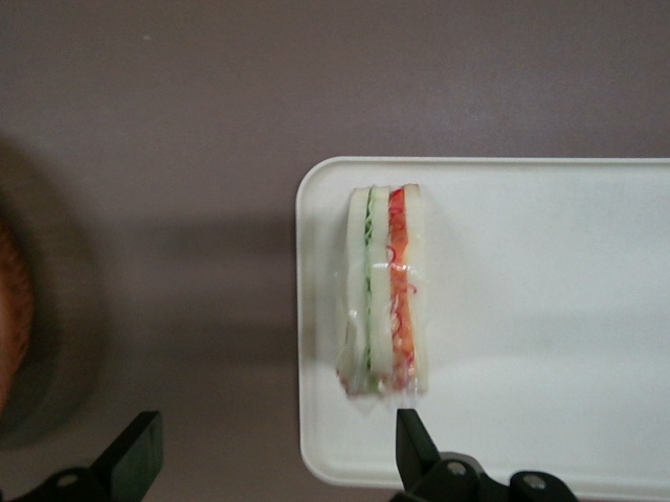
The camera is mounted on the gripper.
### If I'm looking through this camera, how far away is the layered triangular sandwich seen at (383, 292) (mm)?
236 millimeters

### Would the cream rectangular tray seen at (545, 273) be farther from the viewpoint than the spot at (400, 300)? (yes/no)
Yes

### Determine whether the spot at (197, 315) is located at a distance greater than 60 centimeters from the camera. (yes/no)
No

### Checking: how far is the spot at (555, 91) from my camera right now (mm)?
280 millimeters

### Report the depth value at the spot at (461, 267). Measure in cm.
30.7 centimeters

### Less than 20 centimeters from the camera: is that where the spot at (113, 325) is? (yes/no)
No

